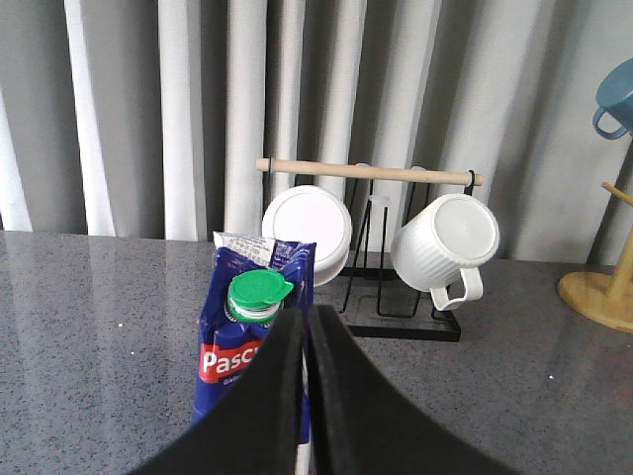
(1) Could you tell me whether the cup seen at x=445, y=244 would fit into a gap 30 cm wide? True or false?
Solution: True
